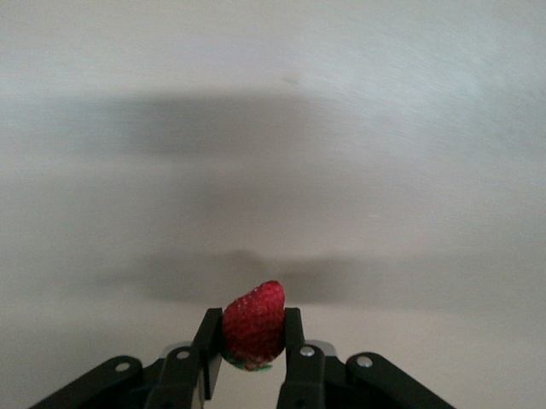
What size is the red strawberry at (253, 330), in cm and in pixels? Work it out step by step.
Physical size ~ 3.4 cm
Opposite edges: (253, 289), (253, 370)
Apparent size = 370 - 289 = 81 px
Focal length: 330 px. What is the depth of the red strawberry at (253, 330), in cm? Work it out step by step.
Distance = focal length * physical size / apparent size = 330 * 3.4 / 81 = 13.9 cm
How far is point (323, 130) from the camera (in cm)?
17.2
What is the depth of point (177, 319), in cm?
21.2
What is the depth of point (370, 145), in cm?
17.2
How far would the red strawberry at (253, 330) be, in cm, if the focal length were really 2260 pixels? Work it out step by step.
Distance = focal length * physical size / apparent size = 2260 * 3.4 / 81 = 94.9 cm
